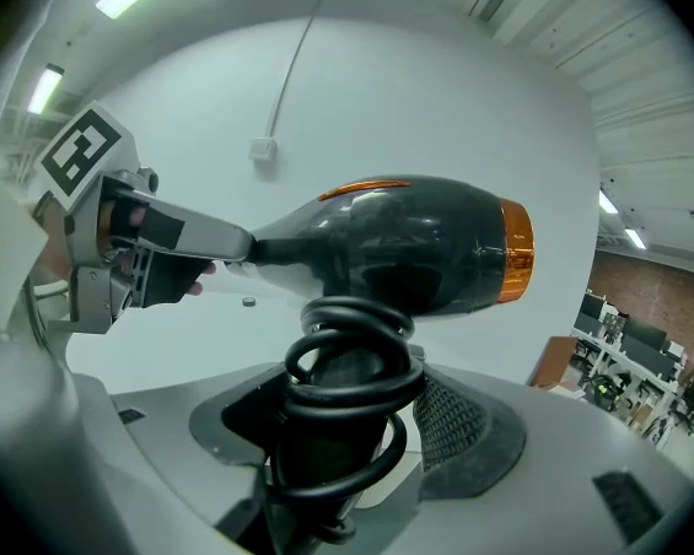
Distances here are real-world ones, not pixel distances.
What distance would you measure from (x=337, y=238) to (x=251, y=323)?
54.0 cm

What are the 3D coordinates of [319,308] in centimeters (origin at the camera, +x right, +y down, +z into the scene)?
(-1.4, 1.7, 9.8)

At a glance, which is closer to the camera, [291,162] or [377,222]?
[377,222]

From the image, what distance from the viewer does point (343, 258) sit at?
10.1 cm

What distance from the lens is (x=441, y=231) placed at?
88 mm

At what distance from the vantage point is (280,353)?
0.426 metres

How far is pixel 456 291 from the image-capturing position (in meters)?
0.095

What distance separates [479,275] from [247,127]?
0.917 meters

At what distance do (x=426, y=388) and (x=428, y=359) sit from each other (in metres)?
0.456

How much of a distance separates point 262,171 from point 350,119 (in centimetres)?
38.5

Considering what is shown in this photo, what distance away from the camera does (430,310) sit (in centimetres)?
10.1

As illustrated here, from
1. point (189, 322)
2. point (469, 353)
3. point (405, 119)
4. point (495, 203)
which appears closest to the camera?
point (495, 203)

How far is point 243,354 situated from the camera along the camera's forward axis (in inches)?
15.57

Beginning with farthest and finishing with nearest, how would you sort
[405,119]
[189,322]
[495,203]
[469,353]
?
[469,353] > [405,119] > [189,322] > [495,203]

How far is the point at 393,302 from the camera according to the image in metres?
0.101

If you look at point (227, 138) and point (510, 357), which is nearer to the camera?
point (227, 138)

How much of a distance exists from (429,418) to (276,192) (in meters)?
0.749

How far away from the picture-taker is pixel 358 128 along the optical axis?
0.579 m

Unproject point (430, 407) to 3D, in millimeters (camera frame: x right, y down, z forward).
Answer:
(45, 71, 84)

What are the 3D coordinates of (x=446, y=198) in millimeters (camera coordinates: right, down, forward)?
(55, -44, 91)

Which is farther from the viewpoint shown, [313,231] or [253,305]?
[253,305]

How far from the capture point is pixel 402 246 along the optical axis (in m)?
0.093

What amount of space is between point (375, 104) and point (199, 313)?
96.9 cm
